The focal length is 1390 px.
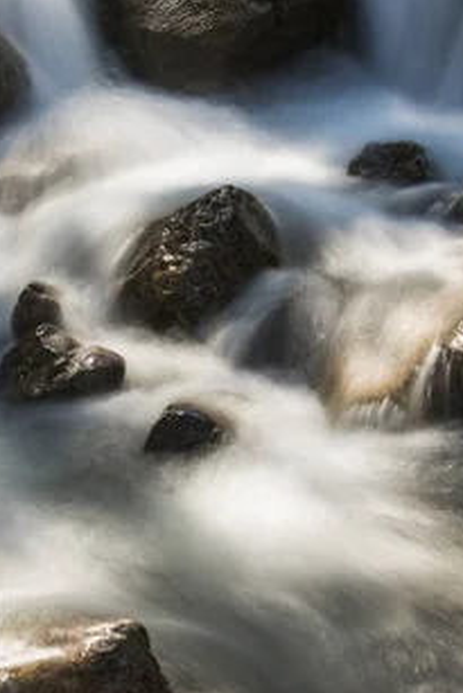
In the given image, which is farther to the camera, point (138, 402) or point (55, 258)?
point (55, 258)

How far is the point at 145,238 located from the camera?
250 inches

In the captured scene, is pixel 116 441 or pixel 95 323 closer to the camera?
pixel 116 441

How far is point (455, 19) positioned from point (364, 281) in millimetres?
3270

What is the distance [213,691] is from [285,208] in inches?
136

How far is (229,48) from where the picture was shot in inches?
325

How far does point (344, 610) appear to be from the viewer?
13.5 ft

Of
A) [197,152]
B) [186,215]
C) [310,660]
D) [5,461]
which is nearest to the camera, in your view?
[310,660]

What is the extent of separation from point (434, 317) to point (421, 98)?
3.14m

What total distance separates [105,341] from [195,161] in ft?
6.33

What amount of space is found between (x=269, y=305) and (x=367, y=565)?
6.00 ft

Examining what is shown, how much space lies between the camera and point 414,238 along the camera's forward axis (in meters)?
6.48

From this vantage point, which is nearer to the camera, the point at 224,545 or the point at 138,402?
the point at 224,545

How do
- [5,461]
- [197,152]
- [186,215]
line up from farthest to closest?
1. [197,152]
2. [186,215]
3. [5,461]

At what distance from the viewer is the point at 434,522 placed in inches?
182

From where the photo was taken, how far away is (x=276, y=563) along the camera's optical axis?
4.40 meters

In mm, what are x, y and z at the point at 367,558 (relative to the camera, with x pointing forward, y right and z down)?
(4386, 417, 654)

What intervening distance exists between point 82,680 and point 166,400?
214 cm

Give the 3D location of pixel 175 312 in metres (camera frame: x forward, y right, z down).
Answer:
(5.95, -0.24, -0.15)

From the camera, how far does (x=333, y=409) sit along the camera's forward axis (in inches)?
215

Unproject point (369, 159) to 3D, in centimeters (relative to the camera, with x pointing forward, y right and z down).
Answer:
(726, 72, -98)

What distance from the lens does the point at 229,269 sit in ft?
19.9

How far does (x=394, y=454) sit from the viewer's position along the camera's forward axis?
5137 millimetres
